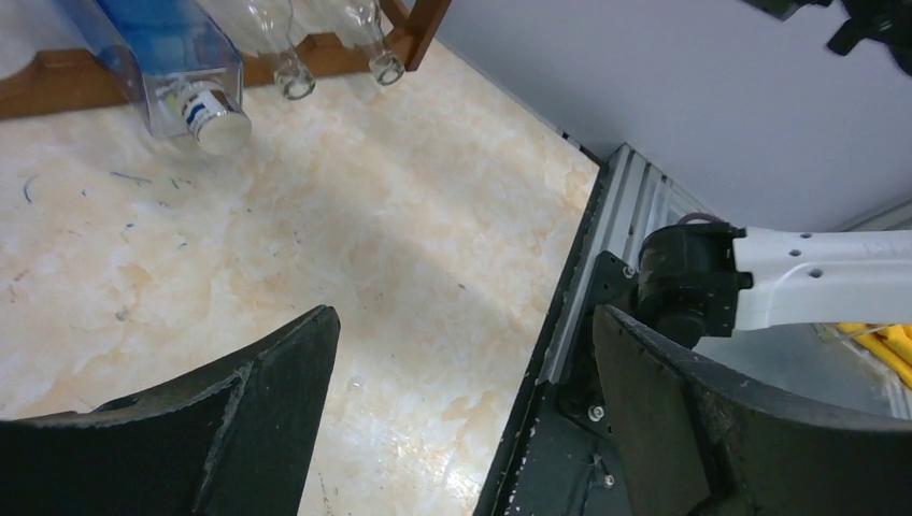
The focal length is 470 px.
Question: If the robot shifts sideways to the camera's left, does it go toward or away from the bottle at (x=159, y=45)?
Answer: toward

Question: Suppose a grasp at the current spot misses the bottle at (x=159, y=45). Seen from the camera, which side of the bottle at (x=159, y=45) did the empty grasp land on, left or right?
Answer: right

